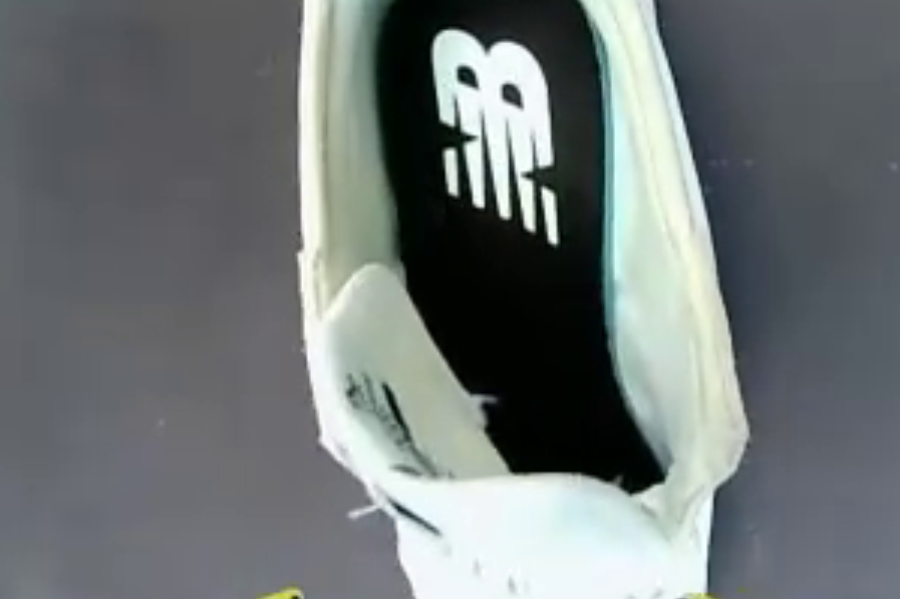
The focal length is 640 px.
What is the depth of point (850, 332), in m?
0.203
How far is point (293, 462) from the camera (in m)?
0.243
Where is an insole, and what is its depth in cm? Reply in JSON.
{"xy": [492, 103], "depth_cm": 15.3}
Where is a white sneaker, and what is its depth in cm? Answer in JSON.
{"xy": [513, 305], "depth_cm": 17.7}
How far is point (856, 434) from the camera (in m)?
0.215
